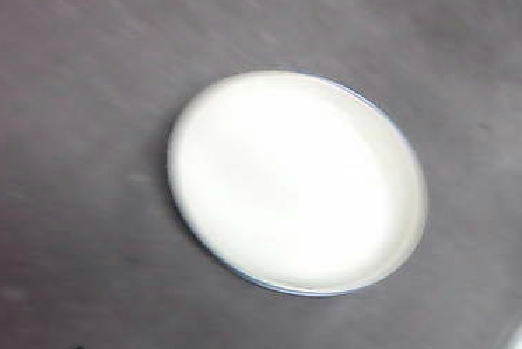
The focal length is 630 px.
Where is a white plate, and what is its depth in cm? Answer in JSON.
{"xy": [295, 182], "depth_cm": 52.3}
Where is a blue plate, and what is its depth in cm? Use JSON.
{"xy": [295, 286], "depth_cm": 48.0}
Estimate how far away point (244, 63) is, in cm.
57.7
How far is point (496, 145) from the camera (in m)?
0.604
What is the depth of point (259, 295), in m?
0.485
